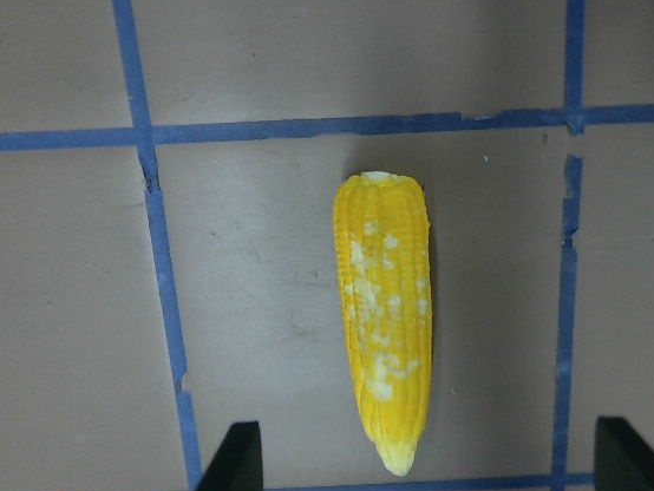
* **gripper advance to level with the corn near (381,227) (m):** 0.111
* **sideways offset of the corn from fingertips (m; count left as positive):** 0.012
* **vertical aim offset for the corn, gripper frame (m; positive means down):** -0.050
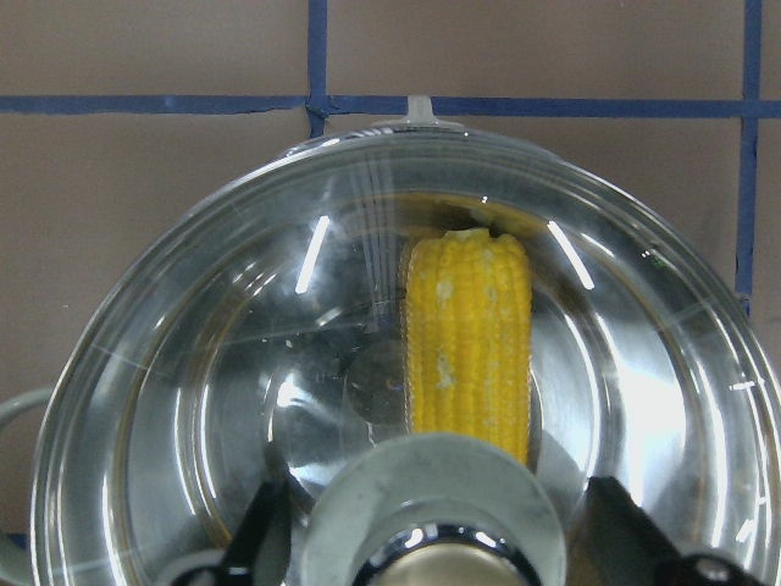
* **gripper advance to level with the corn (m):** 0.060
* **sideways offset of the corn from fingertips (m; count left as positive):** -0.016
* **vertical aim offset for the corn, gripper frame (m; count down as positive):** -0.048
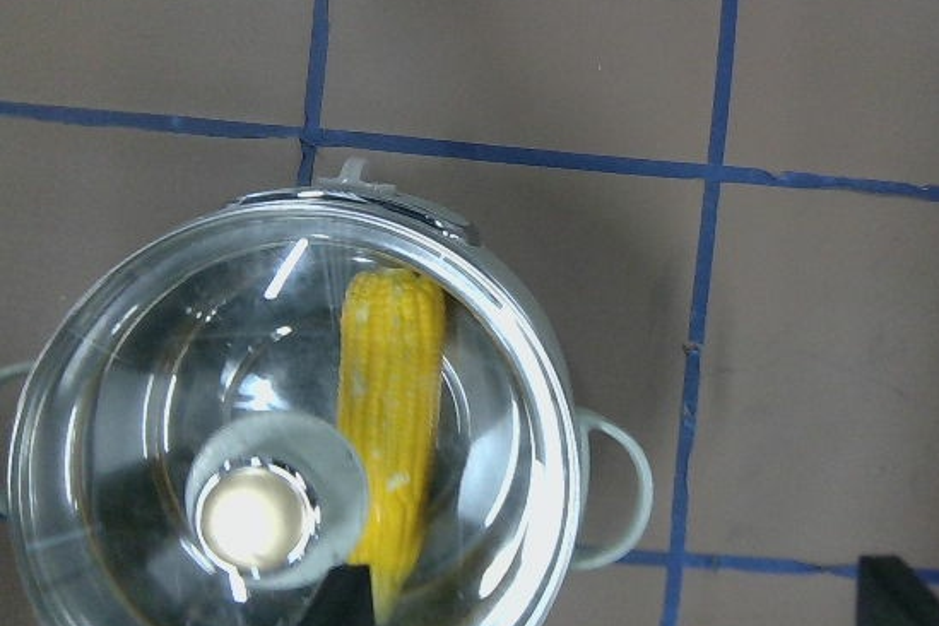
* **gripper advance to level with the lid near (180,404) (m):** 0.254
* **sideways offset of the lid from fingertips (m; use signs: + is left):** 0.208
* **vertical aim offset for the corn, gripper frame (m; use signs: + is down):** -0.028
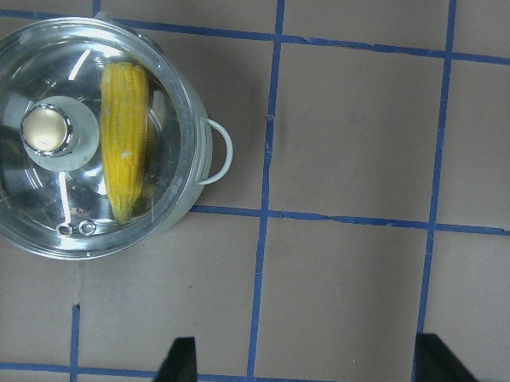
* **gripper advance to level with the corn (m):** 0.290
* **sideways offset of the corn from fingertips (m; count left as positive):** 0.179
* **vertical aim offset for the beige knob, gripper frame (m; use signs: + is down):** -0.108
